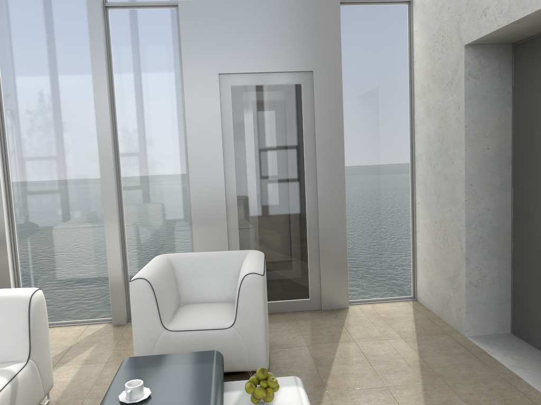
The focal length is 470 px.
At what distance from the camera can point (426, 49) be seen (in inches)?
152

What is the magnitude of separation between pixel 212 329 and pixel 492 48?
270 centimetres

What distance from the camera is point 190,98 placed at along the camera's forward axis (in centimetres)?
392

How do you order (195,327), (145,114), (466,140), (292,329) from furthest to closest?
(145,114), (292,329), (466,140), (195,327)

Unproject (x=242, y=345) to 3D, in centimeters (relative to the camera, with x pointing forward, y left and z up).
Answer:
(284, 17, -87)

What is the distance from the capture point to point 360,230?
14.0 ft

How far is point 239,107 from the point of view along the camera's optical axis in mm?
3992

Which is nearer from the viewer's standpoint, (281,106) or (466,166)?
(466,166)

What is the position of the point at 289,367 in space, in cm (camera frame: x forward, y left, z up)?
(308, -13, -109)

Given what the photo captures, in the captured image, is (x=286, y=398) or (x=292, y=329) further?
(x=292, y=329)

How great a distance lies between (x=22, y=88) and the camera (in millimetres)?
3897

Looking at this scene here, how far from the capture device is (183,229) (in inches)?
162

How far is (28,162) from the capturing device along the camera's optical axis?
3.95 m

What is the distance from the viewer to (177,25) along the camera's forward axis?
396 centimetres

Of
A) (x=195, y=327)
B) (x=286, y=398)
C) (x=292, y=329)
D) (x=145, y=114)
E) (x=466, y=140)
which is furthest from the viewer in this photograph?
(x=145, y=114)

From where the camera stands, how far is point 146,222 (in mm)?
4090

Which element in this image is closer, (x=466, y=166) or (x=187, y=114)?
(x=466, y=166)

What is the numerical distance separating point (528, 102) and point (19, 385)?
3477mm

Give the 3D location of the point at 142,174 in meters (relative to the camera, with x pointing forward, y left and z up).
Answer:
(4.05, 1.11, 0.24)

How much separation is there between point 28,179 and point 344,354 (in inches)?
116

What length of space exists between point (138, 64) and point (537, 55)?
3.00 m

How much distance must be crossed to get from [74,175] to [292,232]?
194 centimetres

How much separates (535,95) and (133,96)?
120 inches
